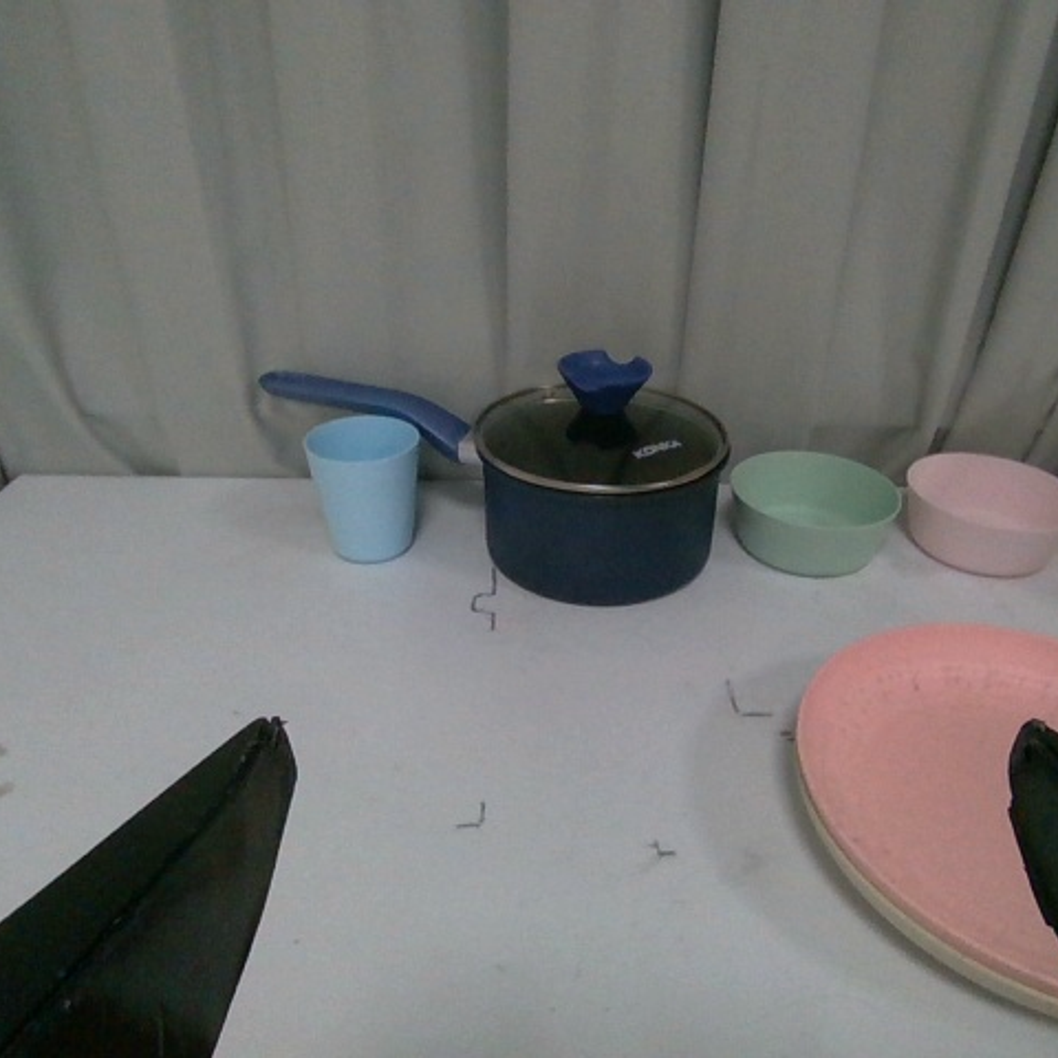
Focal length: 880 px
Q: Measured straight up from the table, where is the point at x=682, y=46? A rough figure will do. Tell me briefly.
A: Measured up from the table, the point at x=682, y=46 is at 320 mm.
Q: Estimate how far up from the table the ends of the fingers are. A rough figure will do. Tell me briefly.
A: The fingertips are 257 mm off the table.
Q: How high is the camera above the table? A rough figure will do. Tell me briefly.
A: The camera is 327 mm above the table.
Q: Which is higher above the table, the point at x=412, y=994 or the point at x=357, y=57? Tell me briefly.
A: The one that's higher is the point at x=357, y=57.
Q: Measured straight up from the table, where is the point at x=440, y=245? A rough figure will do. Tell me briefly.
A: The point at x=440, y=245 is 200 mm above the table.
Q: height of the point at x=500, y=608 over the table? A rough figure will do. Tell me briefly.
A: The point at x=500, y=608 is 0 mm above the table.
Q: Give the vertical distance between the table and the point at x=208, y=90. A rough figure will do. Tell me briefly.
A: Measured up from the table, the point at x=208, y=90 is at 293 mm.
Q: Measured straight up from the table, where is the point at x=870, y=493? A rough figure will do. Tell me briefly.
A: Measured up from the table, the point at x=870, y=493 is at 33 mm.
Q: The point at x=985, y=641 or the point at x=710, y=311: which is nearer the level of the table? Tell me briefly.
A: Of the point at x=985, y=641 and the point at x=710, y=311, the point at x=985, y=641 is lower.
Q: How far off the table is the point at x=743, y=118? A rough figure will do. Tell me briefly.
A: Relative to the table, the height of the point at x=743, y=118 is 281 mm.
